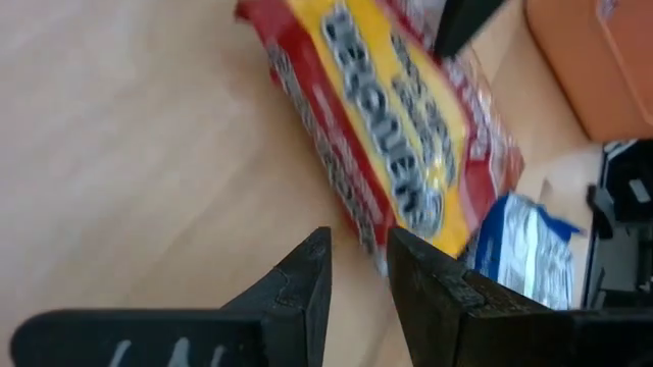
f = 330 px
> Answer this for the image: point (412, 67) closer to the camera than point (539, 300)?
yes
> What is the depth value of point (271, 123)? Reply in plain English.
Approximately 5.5 in.
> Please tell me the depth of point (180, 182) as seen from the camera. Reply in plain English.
Somewhere near 4.5 in.
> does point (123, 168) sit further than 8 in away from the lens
no
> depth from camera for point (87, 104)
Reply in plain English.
I'd say 4.1 in.
